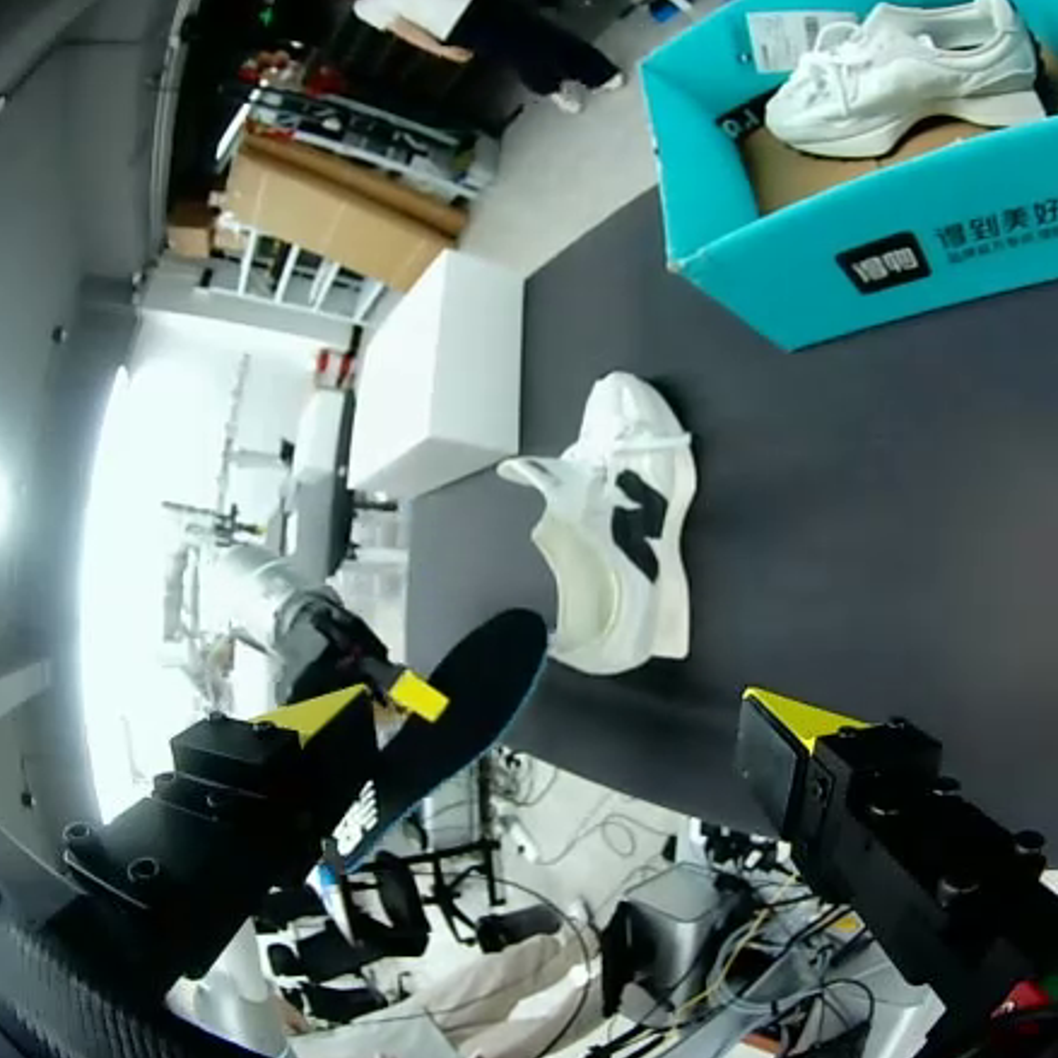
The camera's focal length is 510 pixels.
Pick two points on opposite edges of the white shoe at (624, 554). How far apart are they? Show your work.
Physical span ≈ 24.4 cm
Edges: (582, 417), (656, 658)
Span in pixels = sqrt((656 - 582)^2 + (658 - 417)^2) = 252 px
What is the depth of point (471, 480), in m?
0.810
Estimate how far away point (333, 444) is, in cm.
175.6
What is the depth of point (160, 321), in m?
3.601
